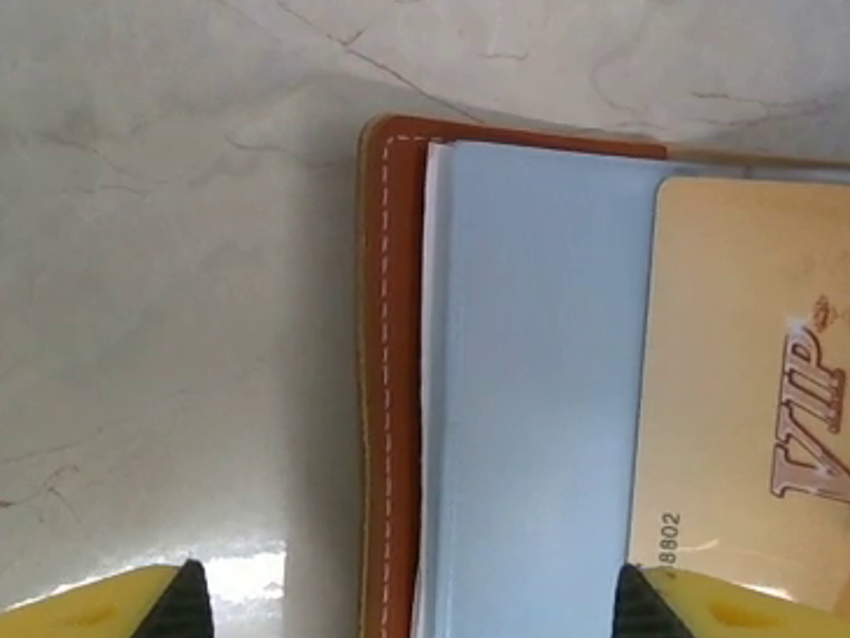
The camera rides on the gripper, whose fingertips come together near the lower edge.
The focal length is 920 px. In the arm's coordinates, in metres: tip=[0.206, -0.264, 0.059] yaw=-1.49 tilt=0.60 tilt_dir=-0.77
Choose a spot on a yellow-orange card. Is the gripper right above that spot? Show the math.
Yellow-orange card: at (830, 324)
Where the gripper would land: (272, 496)
Gap right in the picture ≈ 0.079 m
Gap up in the picture ≈ 0.023 m
Picture right, in the arm's axes = (cos(yaw), sin(yaw)) = (cos(-1.49), sin(-1.49)) = (0.081, -0.997)
Picture up, in the arm's axes = (-sin(yaw), cos(yaw)) = (0.997, 0.081)
Move = gap right * picture right + gap up * picture up = 0.079 * (0.081, -0.997) + 0.023 * (0.997, 0.081) = (0.029, -0.077) m
New position = tip + move = (0.206, -0.264) + (0.029, -0.077) = (0.235, -0.341) m
Distance to move = sqrt(0.029^2 + (-0.077)^2) = 0.082 m
Lined up (within 0.02 m)? 0.082 >= 0.02, so no
